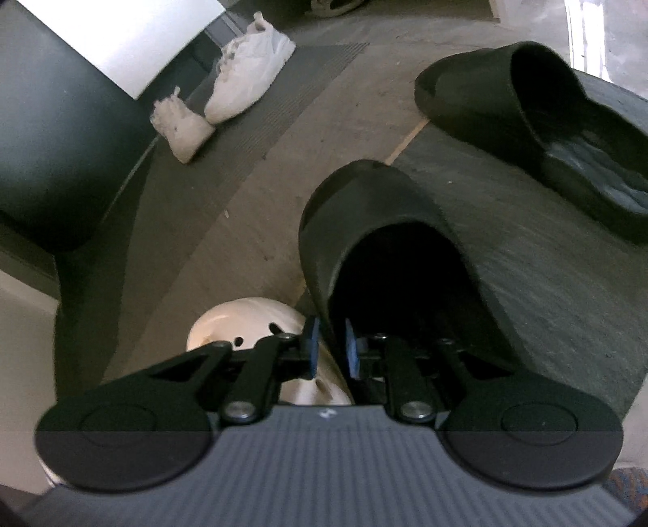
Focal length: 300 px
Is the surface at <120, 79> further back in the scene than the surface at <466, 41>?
yep
